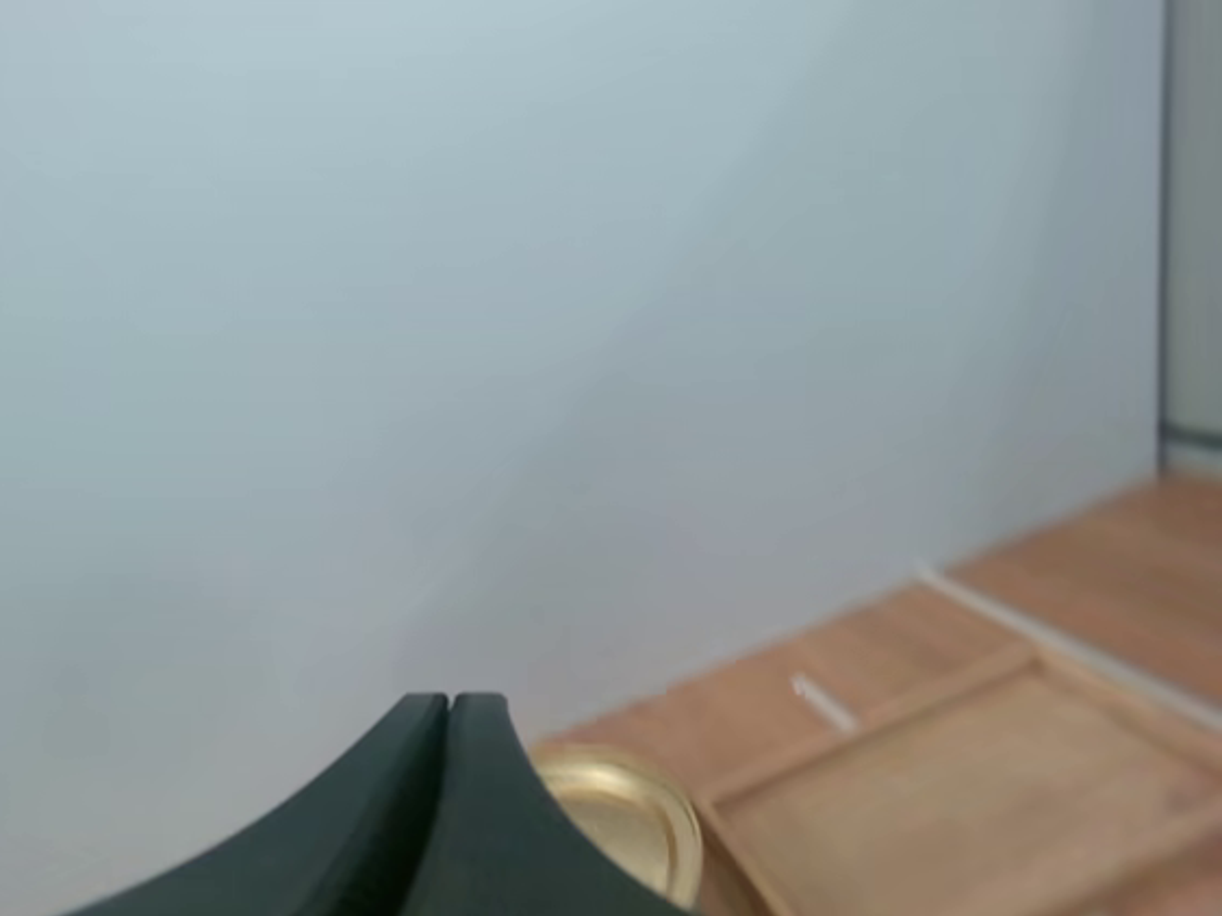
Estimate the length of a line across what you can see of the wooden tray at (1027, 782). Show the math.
Actual span ≈ 21.7 cm
Edge pixels: (772, 907), (1168, 714)
Span in pixels = √((1168 - 772)² + (907 - 714)²) = 441 px
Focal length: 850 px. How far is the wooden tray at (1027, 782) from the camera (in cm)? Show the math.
Depth = focal length · actual span / span in pixels = 850 · 21.7 / 441 = 41.8 cm
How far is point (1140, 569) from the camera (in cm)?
49.3
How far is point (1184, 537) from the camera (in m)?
0.51
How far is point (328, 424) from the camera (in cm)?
53.9
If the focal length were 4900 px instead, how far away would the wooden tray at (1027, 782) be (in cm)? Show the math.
Depth = focal length · actual span / span in pixels = 4900 · 21.7 / 441 = 241.1 cm
